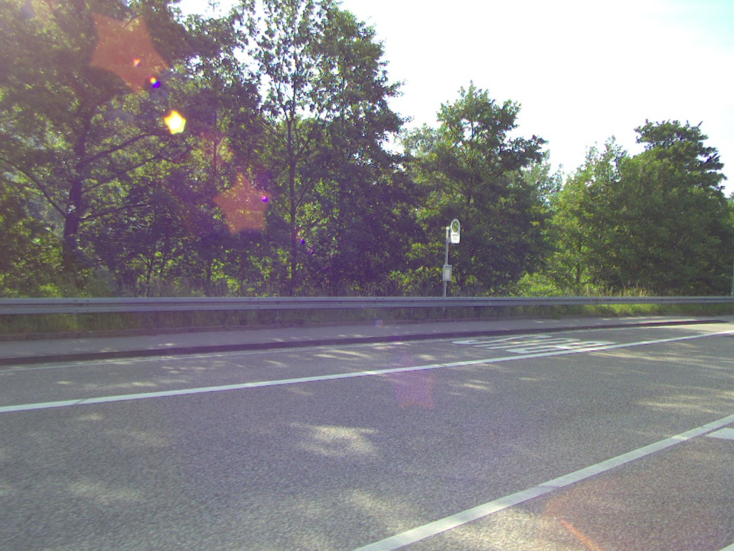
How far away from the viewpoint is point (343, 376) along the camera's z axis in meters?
8.15

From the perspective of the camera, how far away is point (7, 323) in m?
9.98

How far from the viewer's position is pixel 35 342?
31.7ft

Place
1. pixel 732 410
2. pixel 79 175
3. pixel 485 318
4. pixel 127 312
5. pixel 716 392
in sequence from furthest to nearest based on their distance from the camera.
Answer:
pixel 485 318, pixel 79 175, pixel 127 312, pixel 716 392, pixel 732 410

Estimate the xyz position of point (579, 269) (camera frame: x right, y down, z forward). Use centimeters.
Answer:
(1348, -35, 3357)

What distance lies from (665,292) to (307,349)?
2671cm

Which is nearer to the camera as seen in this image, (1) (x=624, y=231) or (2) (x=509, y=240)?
(2) (x=509, y=240)

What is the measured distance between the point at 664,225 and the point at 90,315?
26680 millimetres

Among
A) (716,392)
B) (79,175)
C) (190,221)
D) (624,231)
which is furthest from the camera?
(624,231)

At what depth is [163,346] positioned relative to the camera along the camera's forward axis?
402 inches

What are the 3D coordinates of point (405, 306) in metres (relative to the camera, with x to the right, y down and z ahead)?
(1.20, 0.95, 16.31)

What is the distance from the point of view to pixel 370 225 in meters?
19.5

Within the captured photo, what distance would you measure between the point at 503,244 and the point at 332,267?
22.4ft

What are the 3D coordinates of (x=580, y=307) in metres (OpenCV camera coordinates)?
(8.51, 1.26, 21.13)

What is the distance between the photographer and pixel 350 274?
20799 mm

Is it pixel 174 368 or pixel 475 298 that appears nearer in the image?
pixel 174 368

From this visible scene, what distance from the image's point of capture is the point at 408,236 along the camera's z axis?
24172 mm

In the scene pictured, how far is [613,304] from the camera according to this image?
22.5 meters

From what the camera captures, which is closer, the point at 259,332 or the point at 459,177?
the point at 259,332

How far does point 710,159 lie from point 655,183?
9893 mm

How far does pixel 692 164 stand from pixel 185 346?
123ft

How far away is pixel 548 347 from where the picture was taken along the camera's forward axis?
1256cm

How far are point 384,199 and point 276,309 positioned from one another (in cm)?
791
